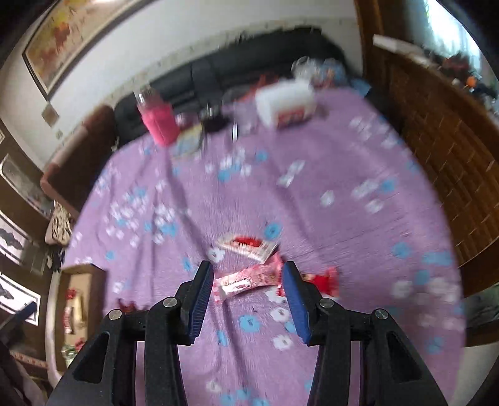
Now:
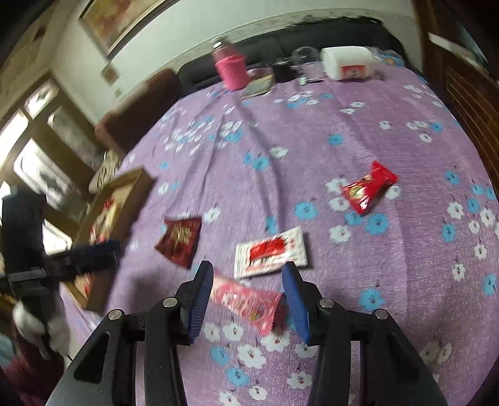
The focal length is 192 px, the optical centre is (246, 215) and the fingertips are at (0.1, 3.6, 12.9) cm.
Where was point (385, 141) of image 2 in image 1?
[328, 222]
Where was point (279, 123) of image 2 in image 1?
[213, 208]
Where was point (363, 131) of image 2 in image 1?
[303, 213]
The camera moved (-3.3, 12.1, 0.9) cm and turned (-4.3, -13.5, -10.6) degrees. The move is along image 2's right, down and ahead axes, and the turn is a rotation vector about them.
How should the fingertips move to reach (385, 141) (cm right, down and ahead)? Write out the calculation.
In image 1: (328, 222)
Lens distortion: too large to triangulate
Depth ≈ 19.8 cm
Right of the camera ≈ 19.2 cm
Down from the camera ≈ -10.3 cm
From the fingertips = (right, down, depth) − fingertips = (19.2, -10.3, 19.8) − (0.1, 3.6, 12.9) = (19.1, -13.9, 6.9) cm
Is that point where the fingertips would close? no
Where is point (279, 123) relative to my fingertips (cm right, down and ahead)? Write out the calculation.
In image 1: (213, 208)
Lens distortion: too large to triangulate
Depth ≈ 30.3 cm
Right of the camera ≈ 5.8 cm
Down from the camera ≈ -16.0 cm
From the fingertips = (right, down, depth) − fingertips = (5.8, -16.0, 30.3) − (0.1, 3.6, 12.9) = (5.7, -19.6, 17.4) cm
Is that point where the fingertips would close? no
